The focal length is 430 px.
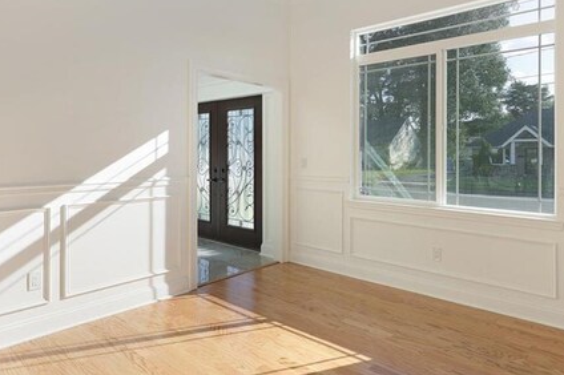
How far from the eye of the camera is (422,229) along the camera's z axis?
158 inches

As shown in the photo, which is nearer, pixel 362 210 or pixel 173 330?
pixel 173 330

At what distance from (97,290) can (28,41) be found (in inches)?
74.2

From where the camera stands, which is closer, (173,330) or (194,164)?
(173,330)

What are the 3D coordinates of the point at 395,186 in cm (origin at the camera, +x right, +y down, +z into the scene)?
(114, -1, 430)

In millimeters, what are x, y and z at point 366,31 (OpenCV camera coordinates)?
(879, -1627, 4386)

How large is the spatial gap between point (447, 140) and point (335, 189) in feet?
4.20

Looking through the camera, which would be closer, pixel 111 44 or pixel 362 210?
pixel 111 44

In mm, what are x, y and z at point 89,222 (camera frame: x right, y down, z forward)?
(-1469, 265, 3308)

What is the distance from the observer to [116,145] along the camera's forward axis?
11.3ft

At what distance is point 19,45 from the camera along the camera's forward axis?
2.87 m

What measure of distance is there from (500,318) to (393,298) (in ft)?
2.82

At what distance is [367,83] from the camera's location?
4.44 m

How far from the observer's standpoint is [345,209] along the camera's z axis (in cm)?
458

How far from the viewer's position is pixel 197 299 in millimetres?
3823

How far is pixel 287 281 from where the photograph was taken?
4.37m

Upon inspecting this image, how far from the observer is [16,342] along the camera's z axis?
9.60 feet

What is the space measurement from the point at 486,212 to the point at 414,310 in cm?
103

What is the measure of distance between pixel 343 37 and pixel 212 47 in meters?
1.41

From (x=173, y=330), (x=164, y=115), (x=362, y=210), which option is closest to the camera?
(x=173, y=330)

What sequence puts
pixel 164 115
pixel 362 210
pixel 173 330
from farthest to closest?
1. pixel 362 210
2. pixel 164 115
3. pixel 173 330

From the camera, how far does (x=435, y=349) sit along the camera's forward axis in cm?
286

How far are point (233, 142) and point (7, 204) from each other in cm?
353
